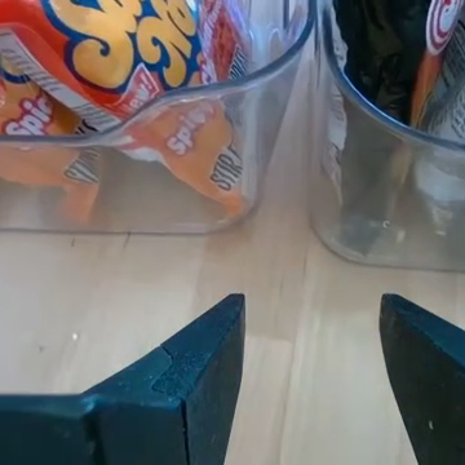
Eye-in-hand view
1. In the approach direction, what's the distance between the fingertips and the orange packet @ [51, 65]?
1.4 inches
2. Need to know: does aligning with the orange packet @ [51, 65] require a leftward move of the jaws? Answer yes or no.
Yes
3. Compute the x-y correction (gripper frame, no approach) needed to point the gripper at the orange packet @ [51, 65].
3.0 inches to the left and 2.4 inches up
